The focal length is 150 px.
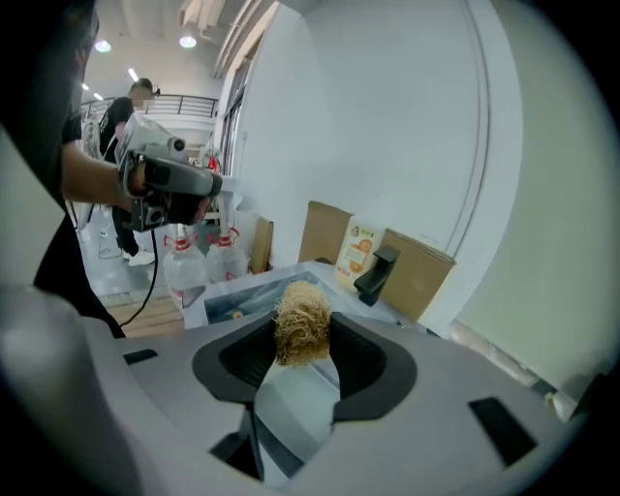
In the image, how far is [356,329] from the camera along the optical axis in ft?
0.249

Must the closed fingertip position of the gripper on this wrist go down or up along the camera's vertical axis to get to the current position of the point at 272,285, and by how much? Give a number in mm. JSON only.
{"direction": "down", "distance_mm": 70}

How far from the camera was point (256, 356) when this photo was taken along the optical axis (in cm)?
7.6

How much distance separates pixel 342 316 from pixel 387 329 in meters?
0.033

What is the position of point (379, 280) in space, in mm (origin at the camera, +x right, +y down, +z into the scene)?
(163, 84, 309)

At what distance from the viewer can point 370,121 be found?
1.388ft

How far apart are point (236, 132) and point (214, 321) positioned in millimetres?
2331

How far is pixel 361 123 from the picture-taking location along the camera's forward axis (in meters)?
0.450

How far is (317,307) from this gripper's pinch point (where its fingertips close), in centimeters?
1.5

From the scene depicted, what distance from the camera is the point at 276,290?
436 millimetres

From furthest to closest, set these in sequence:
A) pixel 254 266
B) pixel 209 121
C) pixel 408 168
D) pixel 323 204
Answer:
1. pixel 209 121
2. pixel 254 266
3. pixel 323 204
4. pixel 408 168

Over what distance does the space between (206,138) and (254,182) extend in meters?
5.975

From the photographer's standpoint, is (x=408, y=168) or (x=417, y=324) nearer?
(x=417, y=324)

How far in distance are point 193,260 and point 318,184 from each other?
31.37 inches

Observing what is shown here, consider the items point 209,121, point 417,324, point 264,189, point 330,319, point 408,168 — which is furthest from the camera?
point 209,121

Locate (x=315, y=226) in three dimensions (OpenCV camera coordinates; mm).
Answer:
(35, -84, 683)

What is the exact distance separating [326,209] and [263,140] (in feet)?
3.219

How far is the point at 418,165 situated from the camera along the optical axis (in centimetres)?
34.5

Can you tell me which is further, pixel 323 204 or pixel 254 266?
pixel 254 266

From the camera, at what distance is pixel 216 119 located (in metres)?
3.636

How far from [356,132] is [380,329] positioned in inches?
25.47

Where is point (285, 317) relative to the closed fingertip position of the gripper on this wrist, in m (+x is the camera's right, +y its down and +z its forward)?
(-0.009, 0.000, -0.008)

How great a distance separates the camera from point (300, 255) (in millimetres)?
798

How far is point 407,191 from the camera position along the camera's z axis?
1.265ft

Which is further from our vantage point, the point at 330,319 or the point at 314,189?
the point at 314,189

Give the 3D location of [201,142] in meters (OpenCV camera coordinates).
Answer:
(-4.253, -4.064, 4.386)

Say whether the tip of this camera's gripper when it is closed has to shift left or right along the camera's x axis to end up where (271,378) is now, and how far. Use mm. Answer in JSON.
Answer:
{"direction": "left", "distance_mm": 70}
